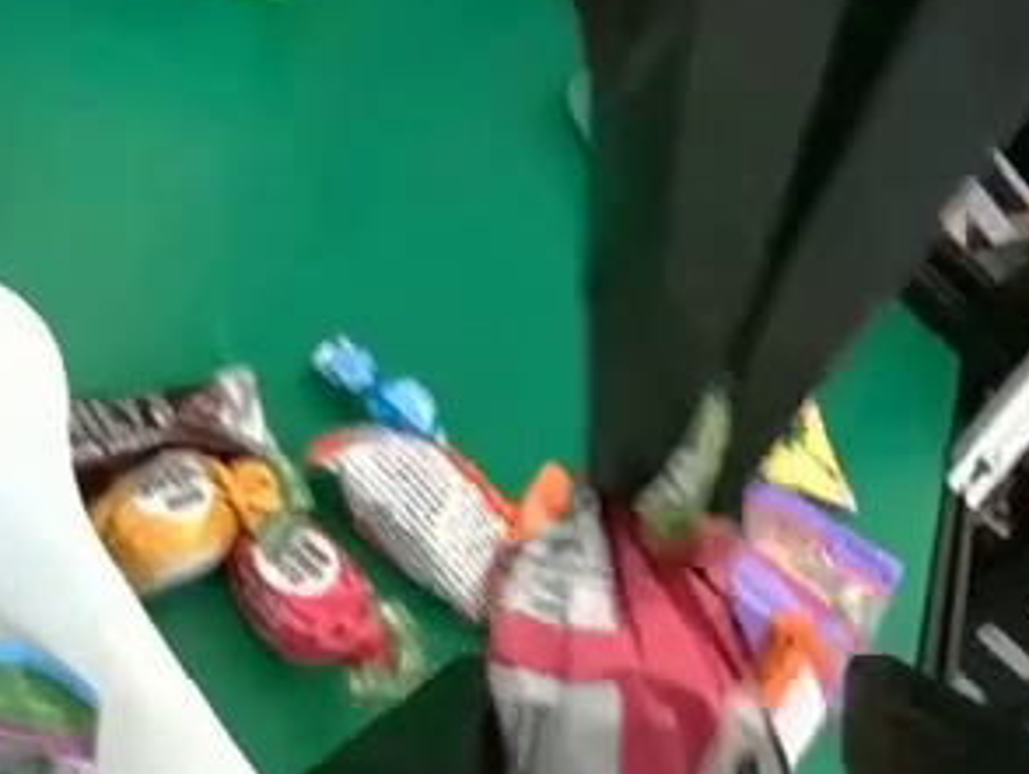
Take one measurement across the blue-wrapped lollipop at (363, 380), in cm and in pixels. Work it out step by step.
True size ≈ 4.3 cm
Edge pixels: (315, 350), (442, 431)
Apparent size = √((442 - 315)² + (431 - 350)²) = 151 px
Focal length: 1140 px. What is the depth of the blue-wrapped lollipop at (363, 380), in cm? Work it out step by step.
Depth = focal length · true size / apparent size = 1140 · 4.3 / 151 = 32.5 cm
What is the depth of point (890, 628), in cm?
43.9
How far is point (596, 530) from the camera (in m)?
0.10
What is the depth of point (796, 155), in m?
0.09
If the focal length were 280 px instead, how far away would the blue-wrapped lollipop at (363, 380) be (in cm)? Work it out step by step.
Depth = focal length · true size / apparent size = 280 · 4.3 / 151 = 8.0 cm
